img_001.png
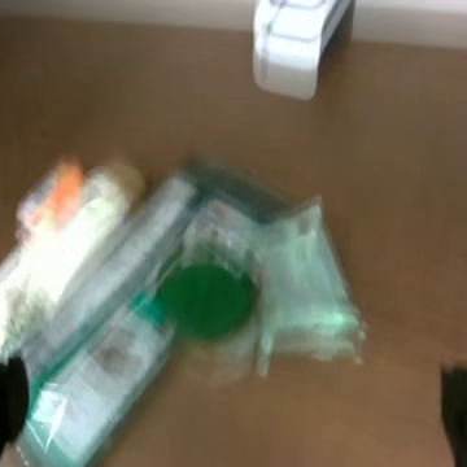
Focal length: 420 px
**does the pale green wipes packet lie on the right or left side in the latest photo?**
Right

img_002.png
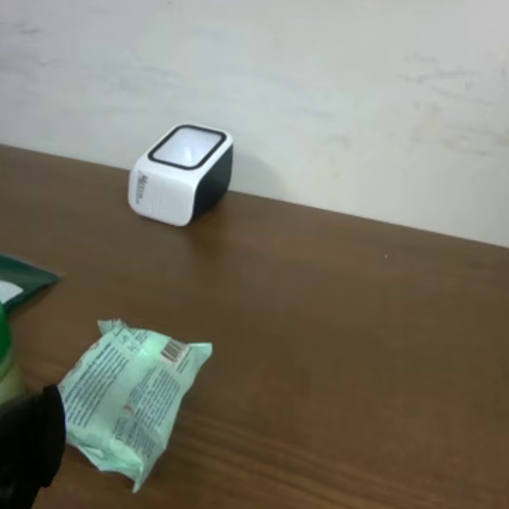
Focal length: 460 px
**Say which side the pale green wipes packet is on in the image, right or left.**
Left

